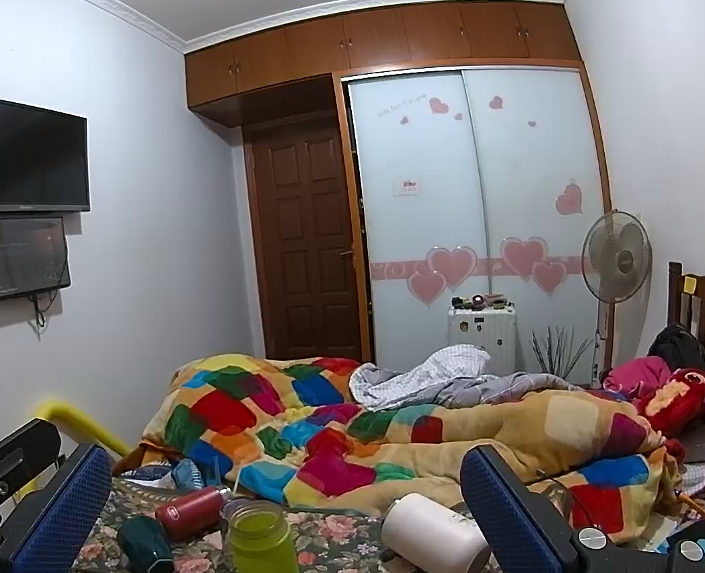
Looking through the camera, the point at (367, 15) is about 7.3 ft away.
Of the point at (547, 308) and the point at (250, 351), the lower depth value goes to the point at (547, 308).
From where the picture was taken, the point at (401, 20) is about 7.2 ft away.
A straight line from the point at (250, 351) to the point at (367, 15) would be 8.6 ft long.
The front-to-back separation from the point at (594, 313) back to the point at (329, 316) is 3.2 ft.
